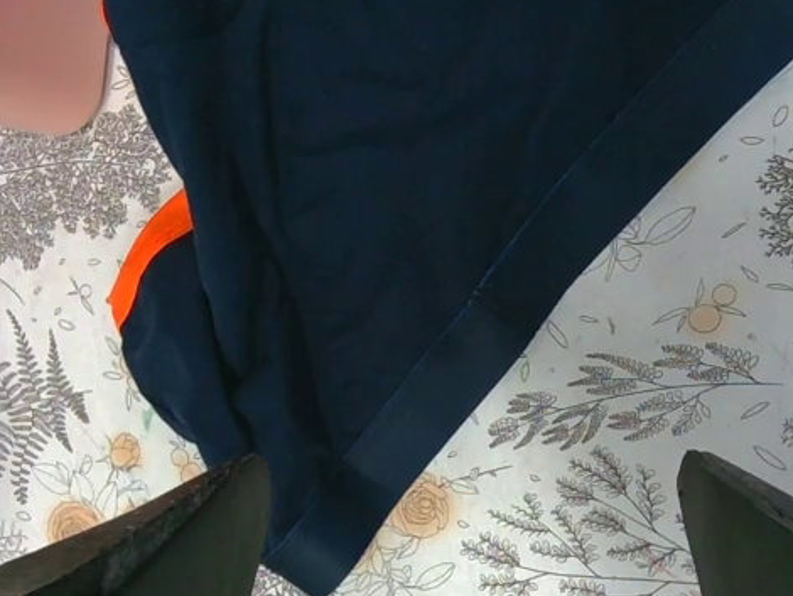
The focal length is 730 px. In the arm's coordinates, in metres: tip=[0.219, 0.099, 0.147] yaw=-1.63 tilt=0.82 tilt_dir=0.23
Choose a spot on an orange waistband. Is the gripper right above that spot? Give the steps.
Orange waistband: at (169, 225)
Spot straight below the gripper: (586, 392)
Error right in the image ≈ -0.179 m
Error up in the image ≈ 0.071 m
Image right, in the arm's axes = (cos(yaw), sin(yaw)) = (cos(-1.63), sin(-1.63)) = (-0.059, -0.998)
Image up, in the arm's axes = (-sin(yaw), cos(yaw)) = (0.998, -0.059)
Move = error right · image right + error up · image up = -0.179 · (-0.059, -0.998) + 0.071 · (0.998, -0.059) = (0.081, 0.174) m
New position = tip + move = (0.219, 0.099) + (0.081, 0.174) = (0.300, 0.273) m
Length of the move = √(0.081² + 0.174²) = 0.192 m
Lined up (within 0.02 m)? 0.192 ≥ 0.02, so no
